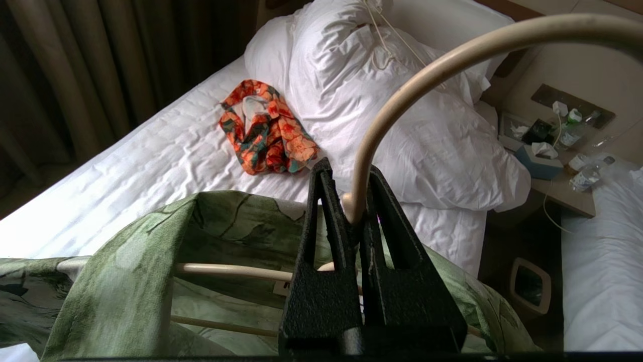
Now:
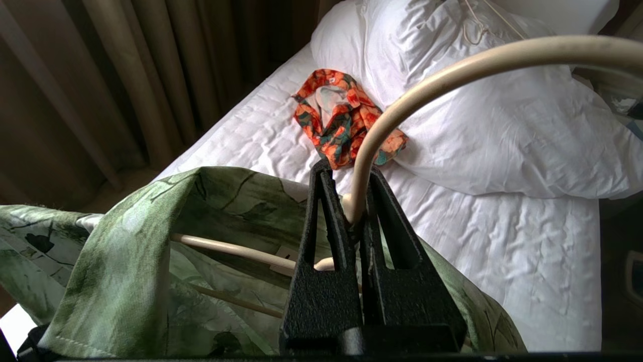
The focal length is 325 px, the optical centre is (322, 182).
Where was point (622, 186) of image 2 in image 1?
[498, 200]
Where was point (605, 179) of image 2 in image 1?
[485, 194]
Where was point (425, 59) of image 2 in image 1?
[337, 78]
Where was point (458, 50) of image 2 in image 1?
[366, 73]
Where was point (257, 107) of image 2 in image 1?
[184, 111]
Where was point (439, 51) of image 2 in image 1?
[351, 72]
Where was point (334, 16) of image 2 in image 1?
[266, 31]
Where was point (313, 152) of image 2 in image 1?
[234, 157]
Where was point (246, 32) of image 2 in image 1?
[189, 35]
